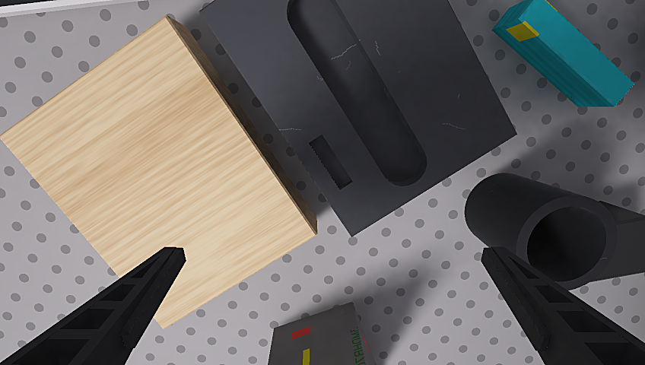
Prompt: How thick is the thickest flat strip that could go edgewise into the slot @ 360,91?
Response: 0.017 meters

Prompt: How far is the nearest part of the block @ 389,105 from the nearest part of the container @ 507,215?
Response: 0.030 meters

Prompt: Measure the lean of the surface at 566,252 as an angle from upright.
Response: 1°

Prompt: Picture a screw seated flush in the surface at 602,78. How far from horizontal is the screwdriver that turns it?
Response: 90°

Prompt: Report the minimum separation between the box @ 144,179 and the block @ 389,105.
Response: 0.014 meters

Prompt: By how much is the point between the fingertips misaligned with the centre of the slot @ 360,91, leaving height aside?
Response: 0.048 meters

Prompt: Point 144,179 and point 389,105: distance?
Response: 0.106 meters

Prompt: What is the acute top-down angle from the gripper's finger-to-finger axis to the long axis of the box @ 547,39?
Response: 38°

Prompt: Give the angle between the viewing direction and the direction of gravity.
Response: 13°

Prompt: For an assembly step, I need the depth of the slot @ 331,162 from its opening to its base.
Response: 0.003 meters

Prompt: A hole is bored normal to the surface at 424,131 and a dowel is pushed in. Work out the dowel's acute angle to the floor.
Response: 90°

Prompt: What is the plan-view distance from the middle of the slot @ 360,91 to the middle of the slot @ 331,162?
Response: 0.026 meters

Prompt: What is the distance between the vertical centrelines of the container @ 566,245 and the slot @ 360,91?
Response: 0.100 meters

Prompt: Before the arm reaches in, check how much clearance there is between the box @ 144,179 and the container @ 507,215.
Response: 0.077 meters

